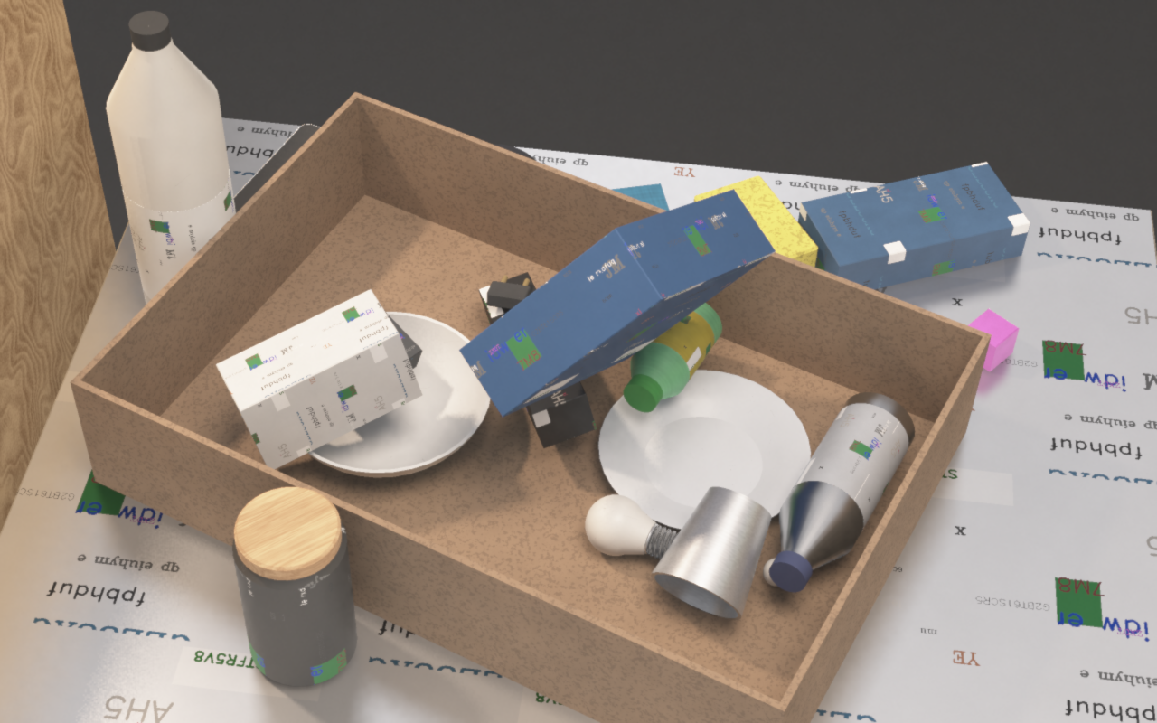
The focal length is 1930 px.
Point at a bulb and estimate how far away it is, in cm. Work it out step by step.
Location: (625, 529)
Edges: (590, 508), (662, 557)
Span in pixels = √((662 - 590)² + (557 - 508)²) = 87 px
True span ≈ 6.7 cm
Depth = focal length · true span / span in pixels = 1930 · 6.7 / 87 = 148.6 cm
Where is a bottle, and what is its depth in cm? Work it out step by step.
Location: (168, 153)
Edges: (118, 163), (224, 141)
Span in pixels = √((224 - 118)² + (163 - 141)²) = 108 px
True span ≈ 8.5 cm
Depth = focal length · true span / span in pixels = 1930 · 8.5 / 108 = 151.9 cm
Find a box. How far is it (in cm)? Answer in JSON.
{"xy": [616, 299], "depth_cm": 135.2}
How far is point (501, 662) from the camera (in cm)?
143.9
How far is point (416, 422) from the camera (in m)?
1.609
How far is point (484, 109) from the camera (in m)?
3.166
